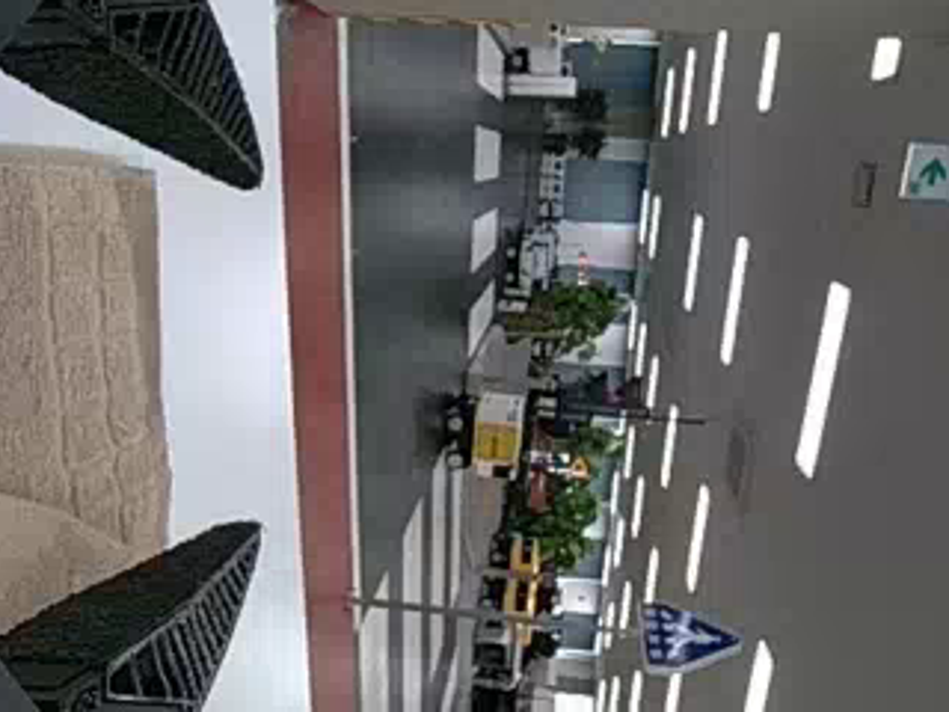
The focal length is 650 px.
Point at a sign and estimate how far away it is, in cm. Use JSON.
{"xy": [686, 645], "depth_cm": 316.2}
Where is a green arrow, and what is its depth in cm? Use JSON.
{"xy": [932, 173], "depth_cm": 267.6}
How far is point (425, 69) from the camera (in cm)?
424.4
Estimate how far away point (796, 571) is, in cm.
425.0
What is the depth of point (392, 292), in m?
3.925
